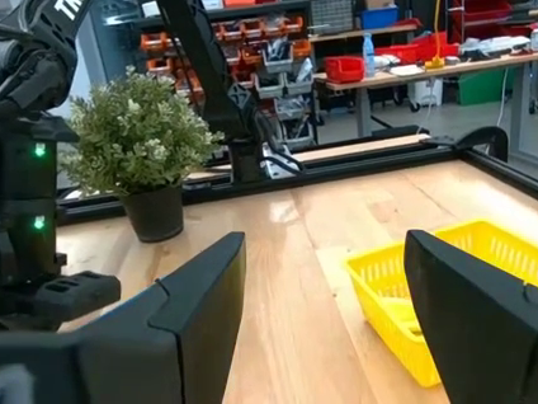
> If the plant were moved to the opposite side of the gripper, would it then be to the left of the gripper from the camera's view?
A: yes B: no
B
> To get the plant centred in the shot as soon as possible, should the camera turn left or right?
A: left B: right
A
